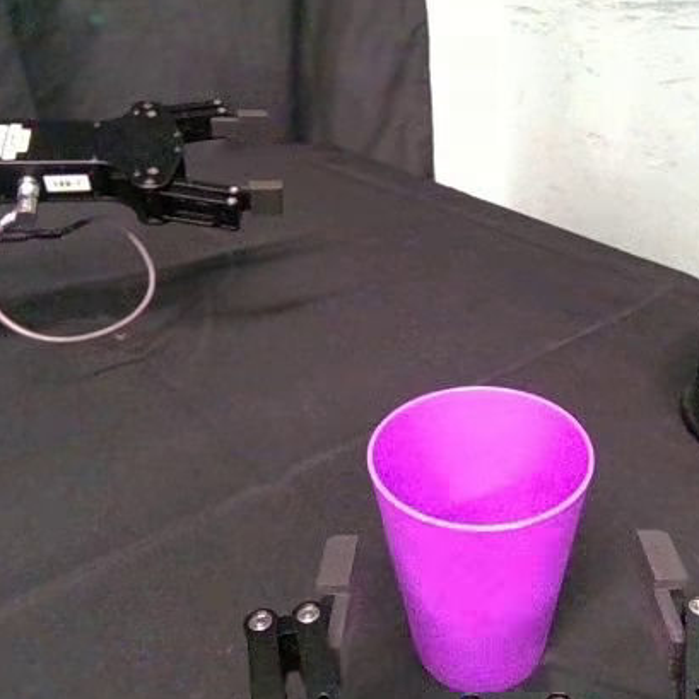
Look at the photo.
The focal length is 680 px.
3.2 centimetres of clearance, enough for the purple cup? no
How long is the purple cup in actual size? Answer in cm. No need to be exact. Don't use digits. nine centimetres
What distance separates the purple cup from the camera? Answer in cm. No need to be exact. Don't use digits. sixteen centimetres
